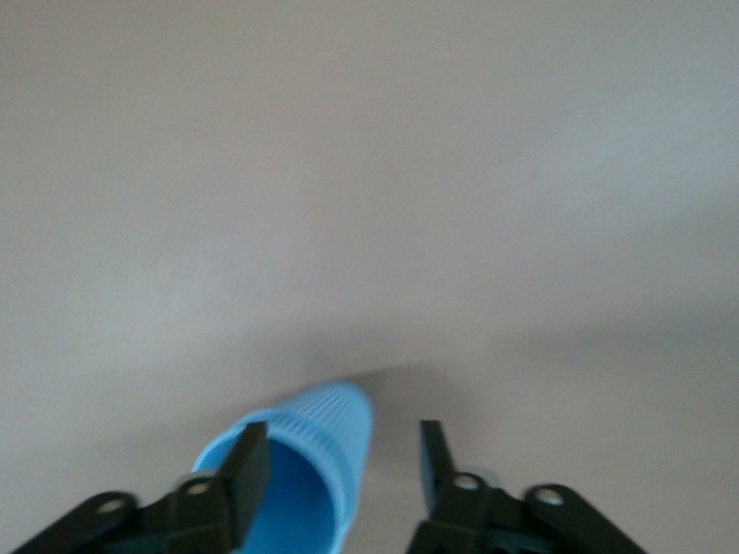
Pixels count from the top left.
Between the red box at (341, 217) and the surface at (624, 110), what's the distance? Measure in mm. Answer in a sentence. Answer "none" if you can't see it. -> none
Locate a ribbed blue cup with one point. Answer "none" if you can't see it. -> (329, 446)
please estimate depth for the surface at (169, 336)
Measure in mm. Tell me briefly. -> About 363 mm.
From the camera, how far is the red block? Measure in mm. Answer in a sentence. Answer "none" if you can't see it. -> none
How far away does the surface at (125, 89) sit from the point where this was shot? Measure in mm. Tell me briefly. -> 359 mm or so.
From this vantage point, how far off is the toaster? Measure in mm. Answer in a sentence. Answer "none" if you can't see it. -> none
